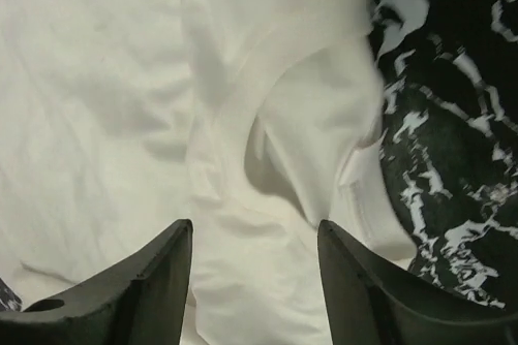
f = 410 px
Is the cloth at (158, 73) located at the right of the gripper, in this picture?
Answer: no
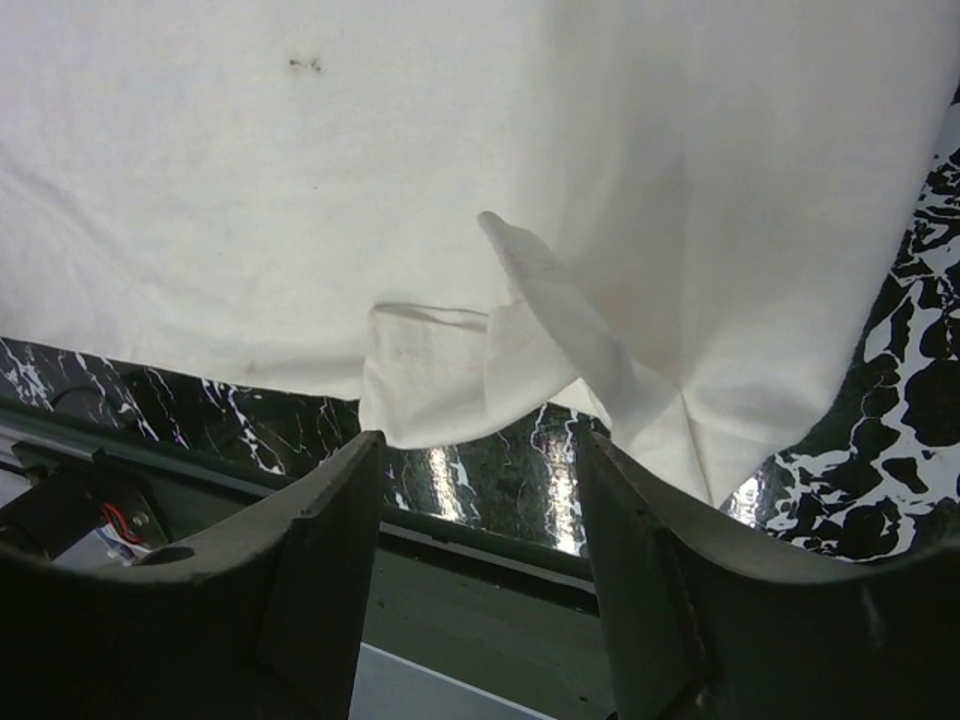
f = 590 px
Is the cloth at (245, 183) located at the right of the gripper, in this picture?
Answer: no
